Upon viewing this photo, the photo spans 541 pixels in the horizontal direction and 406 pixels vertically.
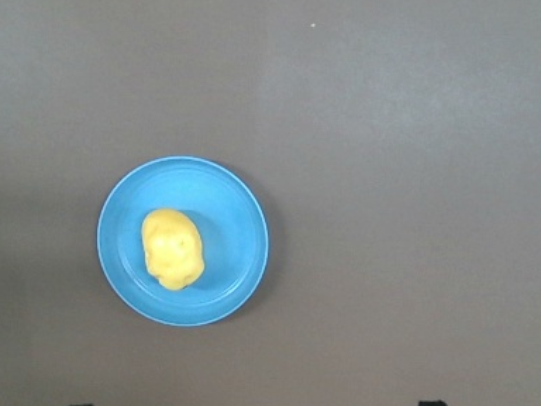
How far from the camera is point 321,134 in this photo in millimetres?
624

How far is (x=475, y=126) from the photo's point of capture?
60.9cm

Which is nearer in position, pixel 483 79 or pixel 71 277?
pixel 483 79

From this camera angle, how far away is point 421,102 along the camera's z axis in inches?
24.03

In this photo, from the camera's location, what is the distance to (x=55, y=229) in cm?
66.3

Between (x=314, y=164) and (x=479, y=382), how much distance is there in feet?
1.090

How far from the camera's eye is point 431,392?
651 millimetres

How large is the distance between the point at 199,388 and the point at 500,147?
0.461m

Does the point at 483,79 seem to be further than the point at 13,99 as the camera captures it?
No

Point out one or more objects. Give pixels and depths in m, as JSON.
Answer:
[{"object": "plate", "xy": [237, 243], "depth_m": 0.637}, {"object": "potato", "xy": [173, 245], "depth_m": 0.598}]

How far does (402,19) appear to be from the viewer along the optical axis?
60.1 cm

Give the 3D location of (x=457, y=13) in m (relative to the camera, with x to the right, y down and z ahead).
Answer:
(0.206, -0.209, 0.596)

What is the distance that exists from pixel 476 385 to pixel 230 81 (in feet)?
1.531

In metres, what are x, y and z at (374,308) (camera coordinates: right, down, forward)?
(0.124, 0.125, 0.644)

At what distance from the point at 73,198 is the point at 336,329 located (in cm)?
34.9

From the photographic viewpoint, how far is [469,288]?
24.89 inches

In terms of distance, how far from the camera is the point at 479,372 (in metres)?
0.644

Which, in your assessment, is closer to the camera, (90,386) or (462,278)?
(462,278)
